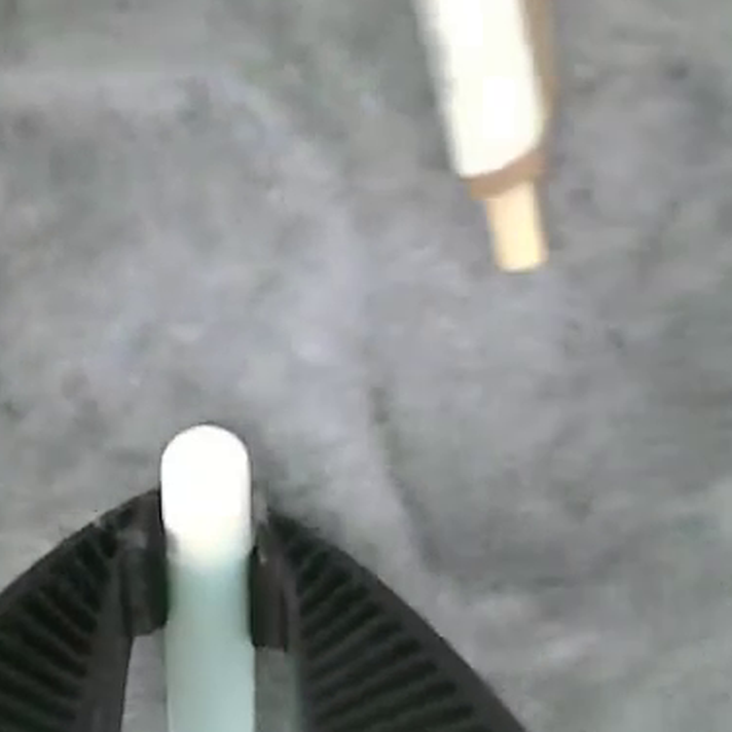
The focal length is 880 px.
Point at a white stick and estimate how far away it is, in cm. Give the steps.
Position in the image: (207, 512)
Endpoints: (165, 641), (249, 639)
Size in pixels = sqrt((249 - 165)^2 + (641 - 639)^2) = 84 px
Real size ≈ 1.1 cm
Distance from the camera = focal length * real size / size in pixels = 880 * 1.1 / 84 = 11.5 cm
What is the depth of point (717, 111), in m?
0.106
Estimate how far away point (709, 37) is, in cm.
10.3
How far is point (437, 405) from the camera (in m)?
0.116
